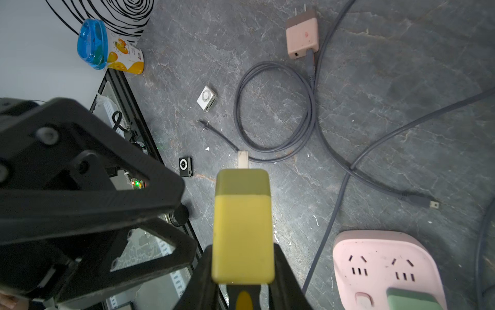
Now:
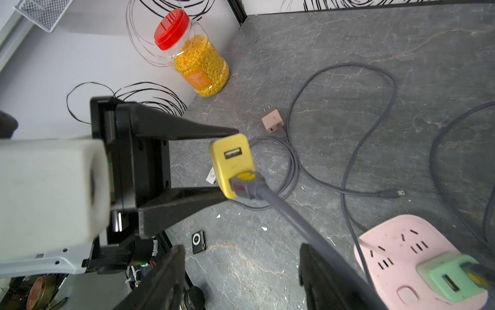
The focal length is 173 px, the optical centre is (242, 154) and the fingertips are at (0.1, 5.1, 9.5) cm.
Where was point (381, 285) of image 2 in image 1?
[344, 284]
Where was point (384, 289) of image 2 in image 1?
[345, 287]
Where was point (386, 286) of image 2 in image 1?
[348, 286]
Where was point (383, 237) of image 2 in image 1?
[372, 251]
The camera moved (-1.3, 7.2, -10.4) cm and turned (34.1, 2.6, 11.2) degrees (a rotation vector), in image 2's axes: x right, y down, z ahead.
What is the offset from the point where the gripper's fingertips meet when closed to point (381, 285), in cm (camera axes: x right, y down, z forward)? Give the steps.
Same point in image 1: (344, 284)
Lens distortion: small
Corrected for the turn = (344, 284) rotated by (-34.1, -2.6, -11.2) degrees = (514, 547)
Shift in y = 547 − 285 = 262 px
Pixels from centre = 547 − 154 = 393 px
Depth = (focal length × move down − pixels from centre × move ahead) / shift = (173 × 7.2 − 393 × (-10.4)) / 262 = (1245.6 − (-4087.2)) / 262 = 5332.8 / 262 = 20.4 cm
Right of the camera ≈ 16.5 cm
Down from the camera ≈ 14.4 cm
From the fingertips = (right, down, depth) − fingertips = (16.5, 14.4, 20.4) − (0.1, 5.1, 9.5) = (16.4, 9.3, 10.9) cm
Would closing now pinch that exact spot? no
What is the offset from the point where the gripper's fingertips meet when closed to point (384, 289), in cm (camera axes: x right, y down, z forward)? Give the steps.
Same point in image 1: (345, 287)
Lens distortion: small
Corrected for the turn = (345, 287) rotated by (-34.1, -2.6, -11.2) degrees = (522, 560)
Shift in y = 560 − 289 = 271 px
Pixels from centre = 560 − 154 = 406 px
Depth = (focal length × move down − pixels from centre × move ahead) / shift = (173 × 7.2 − 406 × (-10.4)) / 271 = (1245.6 − (-4222.4)) / 271 = 5468 / 271 = 20.2 cm
Right of the camera ≈ 16.6 cm
Down from the camera ≈ 14.7 cm
From the fingertips = (right, down, depth) − fingertips = (16.6, 14.7, 20.2) − (0.1, 5.1, 9.5) = (16.5, 9.6, 10.7) cm
Would closing now pinch that exact spot? no
